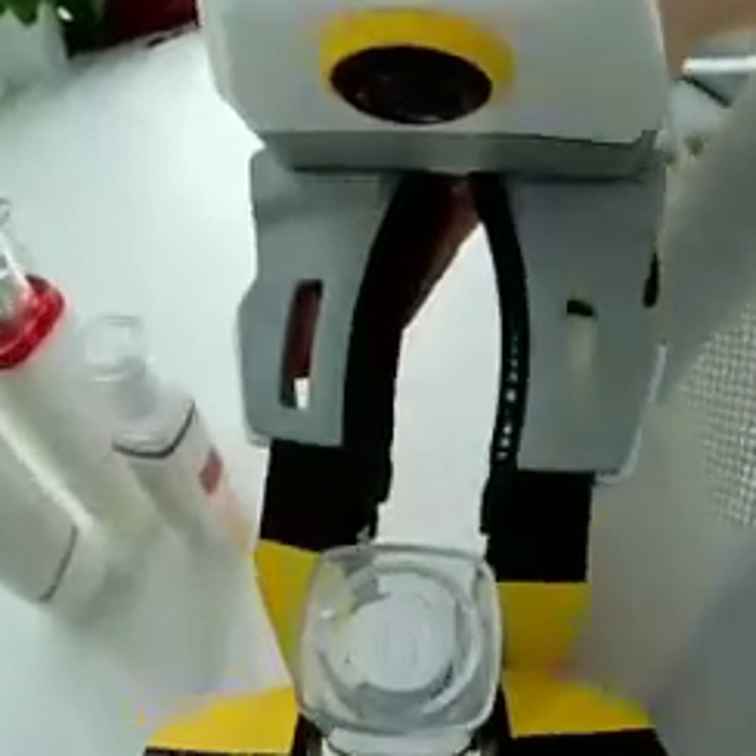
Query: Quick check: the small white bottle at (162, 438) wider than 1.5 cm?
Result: Yes
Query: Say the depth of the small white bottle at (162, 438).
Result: Approximately 21.8 cm
